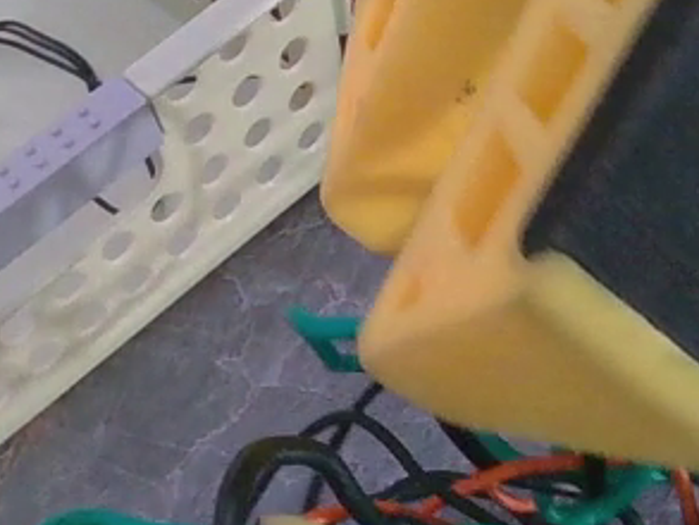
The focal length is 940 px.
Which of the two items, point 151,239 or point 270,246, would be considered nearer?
point 151,239

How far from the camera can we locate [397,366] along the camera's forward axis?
96 millimetres

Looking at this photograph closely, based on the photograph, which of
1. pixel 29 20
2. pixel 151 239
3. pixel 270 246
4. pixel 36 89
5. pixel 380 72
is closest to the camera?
pixel 380 72

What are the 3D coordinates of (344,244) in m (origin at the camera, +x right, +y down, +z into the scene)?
(-0.002, -0.005, 0.254)

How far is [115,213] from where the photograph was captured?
0.20 metres

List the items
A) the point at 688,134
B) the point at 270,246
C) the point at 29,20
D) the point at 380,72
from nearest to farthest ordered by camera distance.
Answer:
the point at 688,134, the point at 380,72, the point at 270,246, the point at 29,20

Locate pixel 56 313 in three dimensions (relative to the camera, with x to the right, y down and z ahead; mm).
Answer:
(-68, 12, 211)

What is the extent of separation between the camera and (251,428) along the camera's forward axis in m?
0.23

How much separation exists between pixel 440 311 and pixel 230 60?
0.13 metres

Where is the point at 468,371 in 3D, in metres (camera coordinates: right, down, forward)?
(0.011, 0.010, 0.089)

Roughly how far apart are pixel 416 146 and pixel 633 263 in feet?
0.20

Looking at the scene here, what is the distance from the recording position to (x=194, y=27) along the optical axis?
18.4 centimetres

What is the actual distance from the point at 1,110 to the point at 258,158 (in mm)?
114

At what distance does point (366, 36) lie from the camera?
130mm

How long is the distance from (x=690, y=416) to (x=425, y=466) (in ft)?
0.47

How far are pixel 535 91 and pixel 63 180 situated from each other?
0.374 feet

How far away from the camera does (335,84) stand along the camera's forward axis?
23.6 centimetres

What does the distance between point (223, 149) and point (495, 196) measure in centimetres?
14.1

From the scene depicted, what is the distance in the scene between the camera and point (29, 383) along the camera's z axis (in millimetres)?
220

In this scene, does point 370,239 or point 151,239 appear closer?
point 370,239

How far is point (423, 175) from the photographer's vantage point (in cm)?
13.1

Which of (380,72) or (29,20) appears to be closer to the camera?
(380,72)

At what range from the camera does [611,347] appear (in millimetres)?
74
